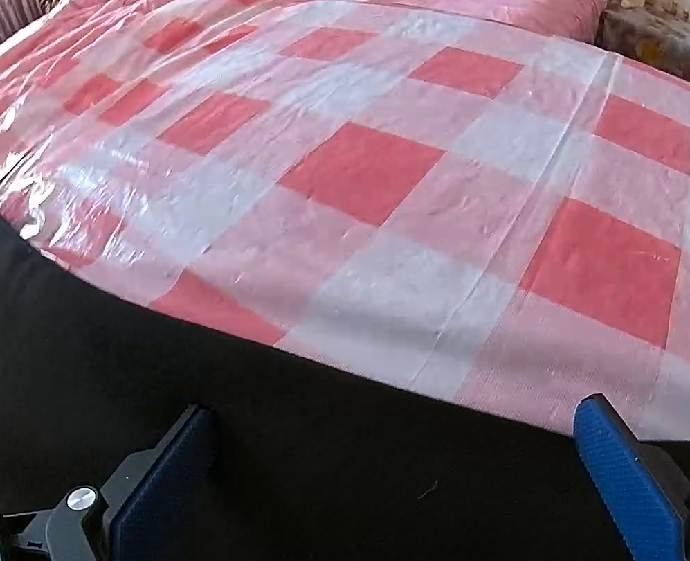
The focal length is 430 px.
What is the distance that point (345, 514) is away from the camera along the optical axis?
9.8cm

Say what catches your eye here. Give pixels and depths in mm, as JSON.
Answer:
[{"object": "pants", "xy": [152, 370], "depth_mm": 130}]

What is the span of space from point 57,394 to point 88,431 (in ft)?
0.08

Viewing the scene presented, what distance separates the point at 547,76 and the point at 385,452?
235 millimetres

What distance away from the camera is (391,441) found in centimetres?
10.7

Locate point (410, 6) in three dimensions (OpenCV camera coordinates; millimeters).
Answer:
(50, -239, 315)

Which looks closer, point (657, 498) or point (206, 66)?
point (657, 498)

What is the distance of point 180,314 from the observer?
0.16m

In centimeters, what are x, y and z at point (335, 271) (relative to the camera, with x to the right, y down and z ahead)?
(-0.4, -0.3, 15.6)

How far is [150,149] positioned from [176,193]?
60 millimetres

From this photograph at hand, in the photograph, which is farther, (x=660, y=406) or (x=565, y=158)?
(x=565, y=158)

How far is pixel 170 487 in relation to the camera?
84 millimetres

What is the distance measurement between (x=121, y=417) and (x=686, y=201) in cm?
24.6

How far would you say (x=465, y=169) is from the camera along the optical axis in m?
0.18

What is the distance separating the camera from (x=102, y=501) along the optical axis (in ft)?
0.22

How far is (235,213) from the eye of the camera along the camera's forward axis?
0.18 metres

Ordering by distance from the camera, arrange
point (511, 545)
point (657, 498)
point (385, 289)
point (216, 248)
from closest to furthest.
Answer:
point (657, 498), point (511, 545), point (385, 289), point (216, 248)

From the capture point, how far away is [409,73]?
0.780 feet
